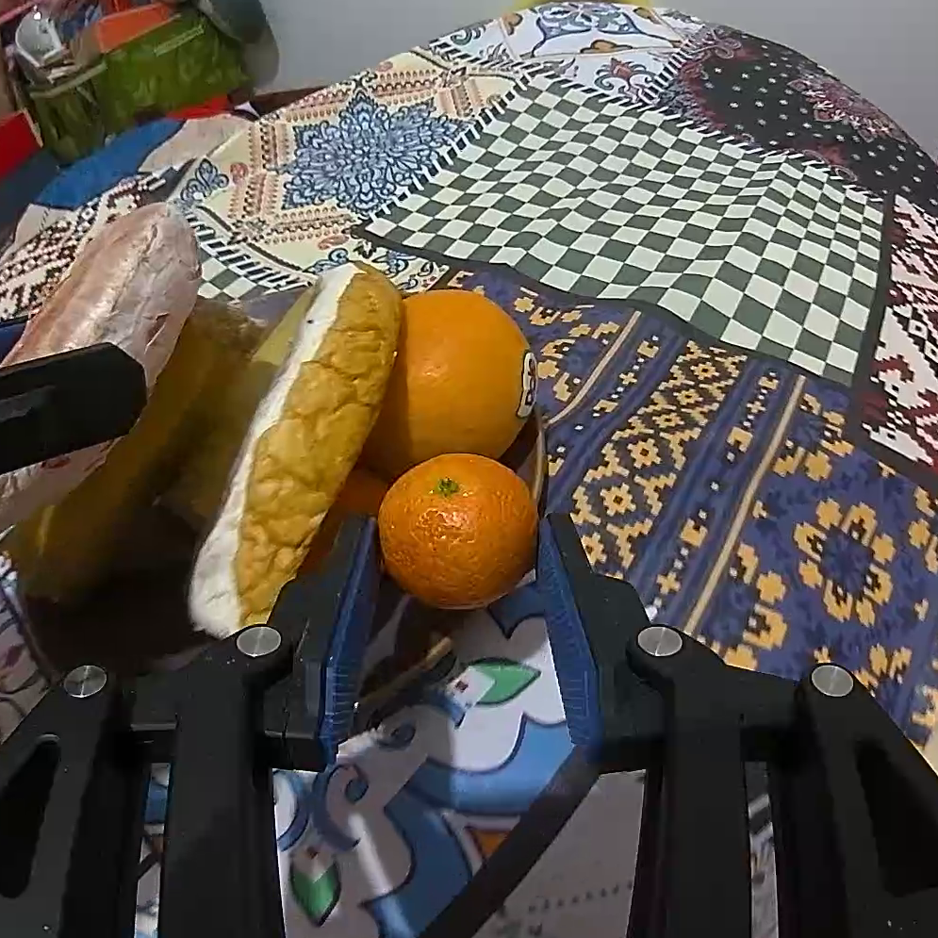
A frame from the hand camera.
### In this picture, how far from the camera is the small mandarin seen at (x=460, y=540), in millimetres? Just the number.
108

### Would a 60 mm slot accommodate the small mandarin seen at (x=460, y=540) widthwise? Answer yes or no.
Yes.

